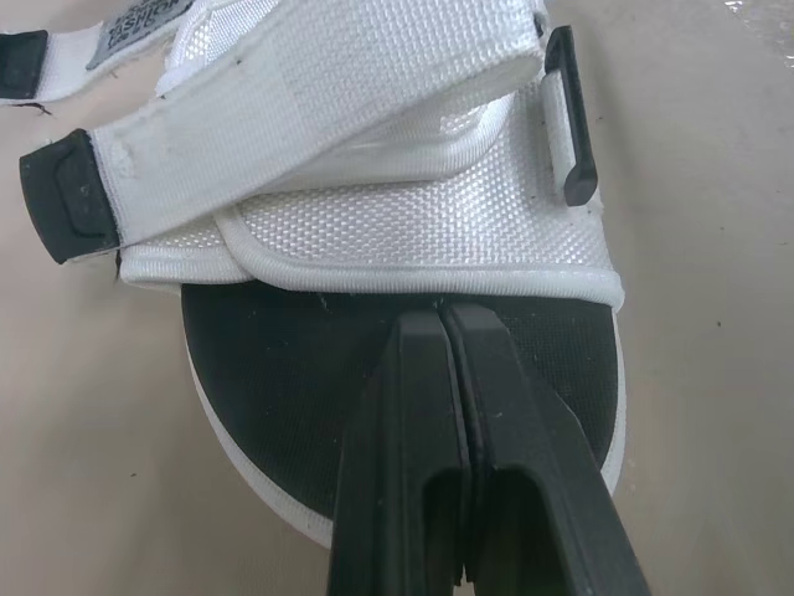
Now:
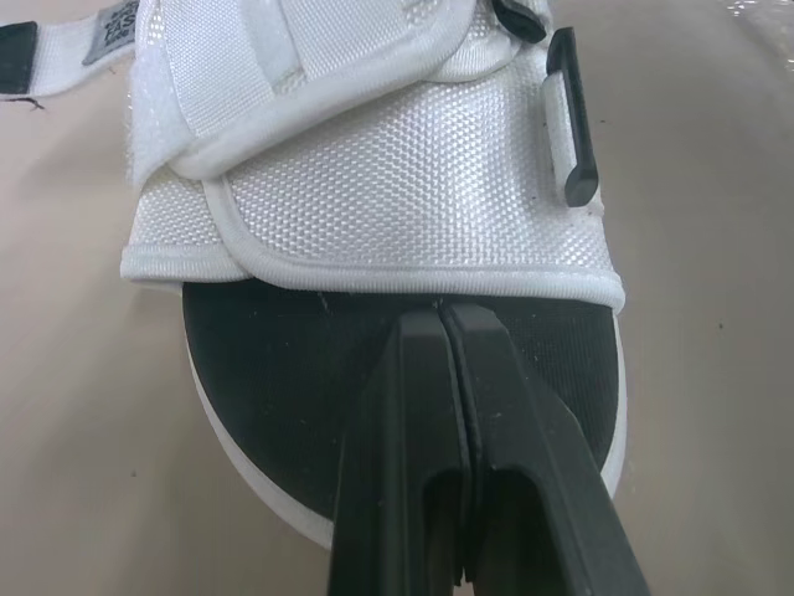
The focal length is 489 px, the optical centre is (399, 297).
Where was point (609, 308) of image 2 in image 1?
[609, 307]
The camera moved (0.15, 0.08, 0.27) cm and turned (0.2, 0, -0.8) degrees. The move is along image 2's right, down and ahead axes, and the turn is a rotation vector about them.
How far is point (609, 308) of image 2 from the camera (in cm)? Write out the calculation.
In image 1: (609, 307)
Lens distortion: small
With the camera's turn undone = (609, 307) rotated by (-0.2, 0, 0.8) degrees = (609, 312)
Shift in y = 312 - 308 = 4 px, too small to triangulate
Depth ≈ 9.8 cm
